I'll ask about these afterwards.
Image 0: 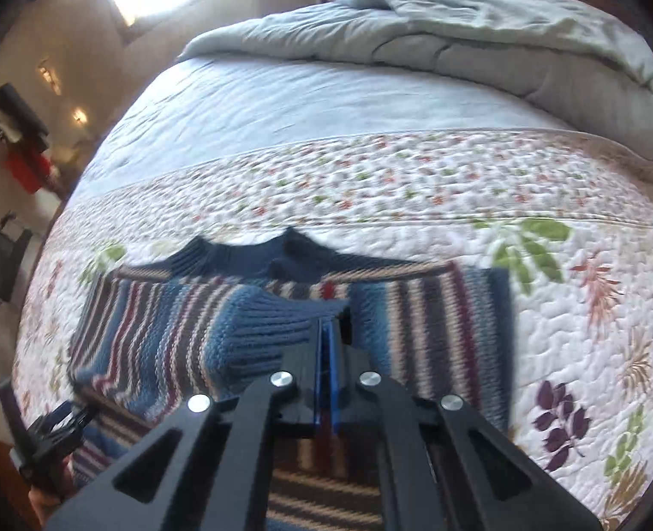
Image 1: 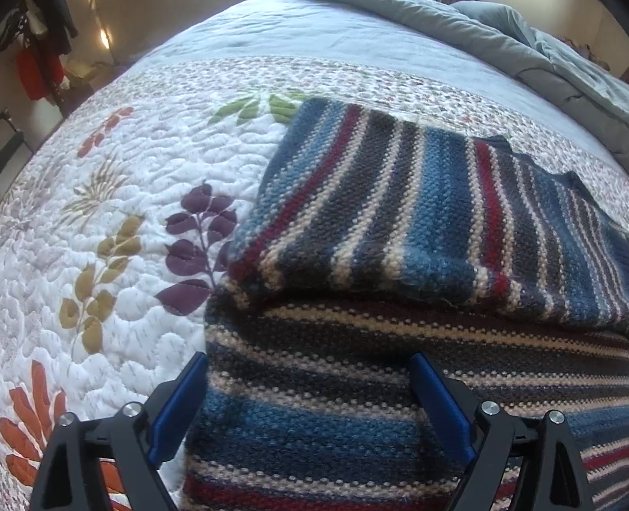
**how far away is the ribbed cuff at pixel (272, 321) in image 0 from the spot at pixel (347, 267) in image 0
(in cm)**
8.6

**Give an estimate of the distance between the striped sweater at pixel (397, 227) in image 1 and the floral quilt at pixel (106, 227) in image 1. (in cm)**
19.9

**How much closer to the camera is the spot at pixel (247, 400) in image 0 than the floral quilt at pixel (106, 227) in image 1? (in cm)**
8.7

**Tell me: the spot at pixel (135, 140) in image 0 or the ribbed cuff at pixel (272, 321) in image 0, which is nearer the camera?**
ribbed cuff at pixel (272, 321) in image 0

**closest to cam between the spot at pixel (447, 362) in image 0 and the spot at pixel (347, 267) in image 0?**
spot at pixel (447, 362) in image 0

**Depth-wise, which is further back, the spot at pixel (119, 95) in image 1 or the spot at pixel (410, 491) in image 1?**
spot at pixel (119, 95) in image 1

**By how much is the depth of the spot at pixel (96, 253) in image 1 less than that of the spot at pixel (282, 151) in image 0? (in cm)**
21.0

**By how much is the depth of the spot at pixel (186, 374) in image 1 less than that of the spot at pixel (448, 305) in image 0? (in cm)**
9.5

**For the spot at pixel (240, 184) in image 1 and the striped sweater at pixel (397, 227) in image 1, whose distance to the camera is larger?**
spot at pixel (240, 184) in image 1

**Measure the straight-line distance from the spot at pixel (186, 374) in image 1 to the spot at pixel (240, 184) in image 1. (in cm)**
12.7

